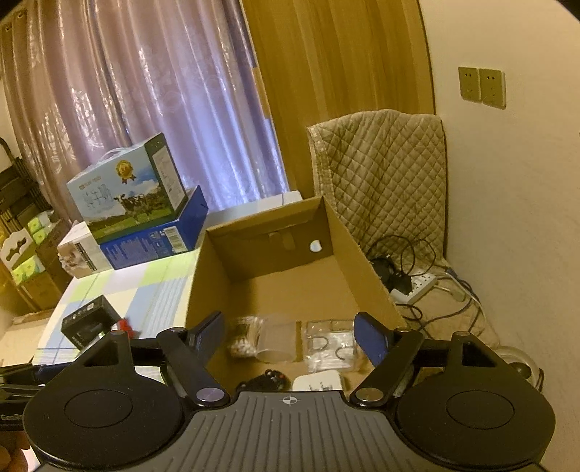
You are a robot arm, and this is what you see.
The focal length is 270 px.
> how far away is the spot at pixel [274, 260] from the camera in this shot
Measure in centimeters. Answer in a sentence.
From the viewpoint of this photo, the spot at pixel [274, 260] is 50.7 centimeters away.
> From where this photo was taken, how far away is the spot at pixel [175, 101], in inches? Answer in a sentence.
Relative to the camera, the spot at pixel [175, 101] sits at a depth of 51.3 inches.
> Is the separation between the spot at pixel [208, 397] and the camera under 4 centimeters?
no
